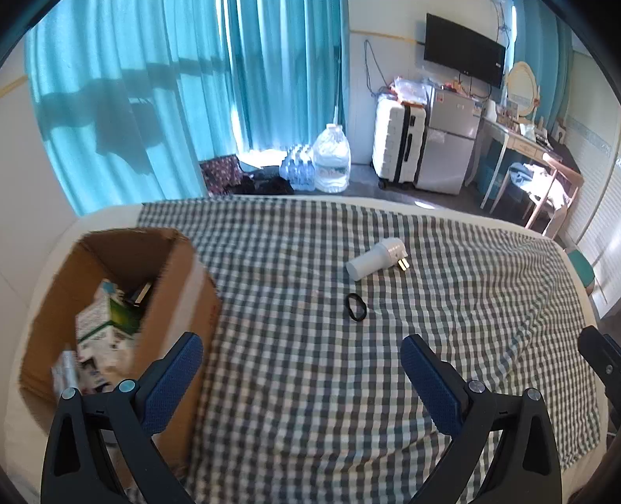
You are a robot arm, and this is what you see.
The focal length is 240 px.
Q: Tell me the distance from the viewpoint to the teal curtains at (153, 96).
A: Maybe 30.9 in.
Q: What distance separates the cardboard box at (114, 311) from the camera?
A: That's 9.1 in.
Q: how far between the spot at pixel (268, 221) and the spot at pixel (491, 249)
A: Around 17.0 in.
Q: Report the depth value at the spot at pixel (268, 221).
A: I'd estimate 16.9 in.
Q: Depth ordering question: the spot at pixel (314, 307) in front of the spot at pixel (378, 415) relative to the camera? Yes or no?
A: no
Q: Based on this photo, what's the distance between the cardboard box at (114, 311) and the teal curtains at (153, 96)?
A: 43.6 in
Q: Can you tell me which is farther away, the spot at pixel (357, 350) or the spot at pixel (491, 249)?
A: The spot at pixel (491, 249) is further.
